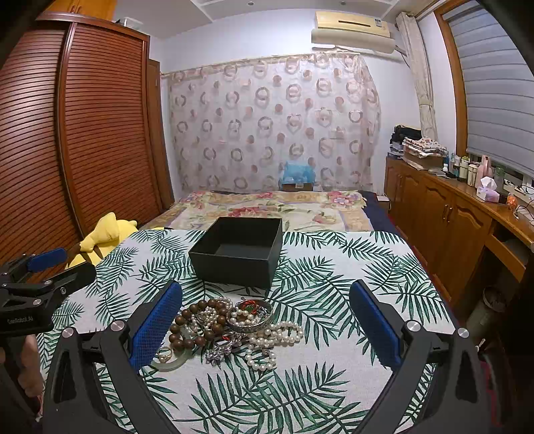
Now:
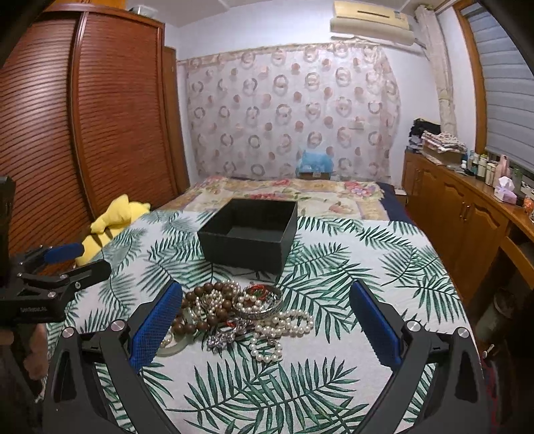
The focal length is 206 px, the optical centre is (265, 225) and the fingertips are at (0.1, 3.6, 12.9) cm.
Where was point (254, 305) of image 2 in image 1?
[247, 319]
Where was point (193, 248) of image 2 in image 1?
[184, 267]
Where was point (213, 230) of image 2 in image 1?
[204, 250]
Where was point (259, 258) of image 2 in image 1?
[248, 275]
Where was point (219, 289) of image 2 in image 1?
[212, 306]
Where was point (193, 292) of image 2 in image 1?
[188, 309]
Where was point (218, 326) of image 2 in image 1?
[215, 340]
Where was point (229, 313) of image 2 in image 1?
[224, 328]
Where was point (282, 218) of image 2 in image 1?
[268, 235]
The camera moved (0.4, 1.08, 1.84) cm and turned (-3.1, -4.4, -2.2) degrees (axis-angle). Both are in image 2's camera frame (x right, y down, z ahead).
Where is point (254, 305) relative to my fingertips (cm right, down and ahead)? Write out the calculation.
Match in image 1: (247, 319)
Lens distortion: small
Without the rotation = (247, 319) rotated by (3.1, 4.4, 2.2) degrees = (260, 305)
Disparity in x = 260 - 254 = 6 px, too small to triangulate
Estimated depth ≈ 23.1 cm
Right of the camera ≈ -1.3 cm
Down from the camera ≈ 9.4 cm
Offset = (right, down, depth) - fingertips = (-1.3, 9.4, 23.1) - (0.1, 3.6, 12.9) = (-1.4, 5.8, 10.2) cm
Between the fingers? no
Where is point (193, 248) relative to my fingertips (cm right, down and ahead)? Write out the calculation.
Match in image 1: (184, 267)
Lens distortion: small
Without the rotation = (184, 267) rotated by (3.1, 4.4, 2.2) degrees = (201, 252)
Disparity in x = 201 - 193 = 8 px, too small to triangulate
Estimated depth ≈ 35.6 cm
Right of the camera ≈ -13.2 cm
Down from the camera ≈ 4.3 cm
Offset = (right, down, depth) - fingertips = (-13.2, 4.3, 35.6) - (0.1, 3.6, 12.9) = (-13.3, 0.7, 22.7) cm
Between the fingers? no
